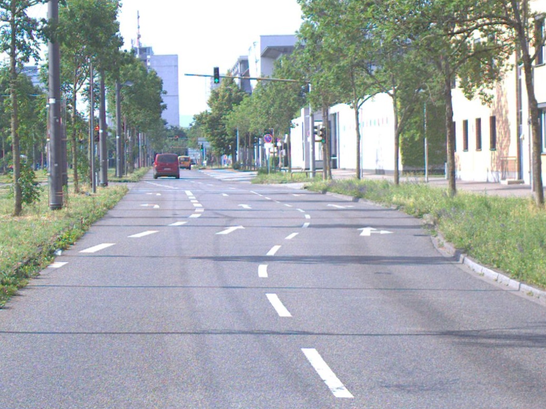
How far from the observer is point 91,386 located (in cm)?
1240

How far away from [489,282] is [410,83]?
146 feet

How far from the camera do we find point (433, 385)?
12725 millimetres

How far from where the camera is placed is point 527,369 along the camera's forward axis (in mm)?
13750

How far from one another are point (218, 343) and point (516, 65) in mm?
52194

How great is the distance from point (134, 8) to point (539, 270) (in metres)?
34.1

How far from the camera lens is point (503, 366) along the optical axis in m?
13.9

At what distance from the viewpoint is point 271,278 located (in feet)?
77.0

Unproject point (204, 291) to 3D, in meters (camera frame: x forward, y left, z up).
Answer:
(21.00, 0.79, -1.00)

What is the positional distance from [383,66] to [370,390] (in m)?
56.9

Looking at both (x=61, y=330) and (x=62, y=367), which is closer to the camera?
(x=62, y=367)

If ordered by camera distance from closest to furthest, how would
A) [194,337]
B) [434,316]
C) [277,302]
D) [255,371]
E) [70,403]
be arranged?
[70,403], [255,371], [194,337], [434,316], [277,302]

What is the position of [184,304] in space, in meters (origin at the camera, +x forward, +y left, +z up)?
(19.20, 0.94, -1.06)

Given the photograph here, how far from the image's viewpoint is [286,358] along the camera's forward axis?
1406 cm

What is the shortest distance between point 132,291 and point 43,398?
362 inches

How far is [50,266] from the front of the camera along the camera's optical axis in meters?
25.3

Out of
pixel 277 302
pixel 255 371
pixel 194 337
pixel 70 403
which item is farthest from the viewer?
pixel 277 302

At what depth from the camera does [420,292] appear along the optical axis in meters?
21.4

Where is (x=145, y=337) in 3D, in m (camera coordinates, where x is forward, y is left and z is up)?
(15.75, 1.11, -1.15)

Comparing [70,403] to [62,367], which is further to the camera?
[62,367]

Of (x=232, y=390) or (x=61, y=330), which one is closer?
(x=232, y=390)

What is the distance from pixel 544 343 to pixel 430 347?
3.62 feet

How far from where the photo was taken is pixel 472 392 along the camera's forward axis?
12392 millimetres
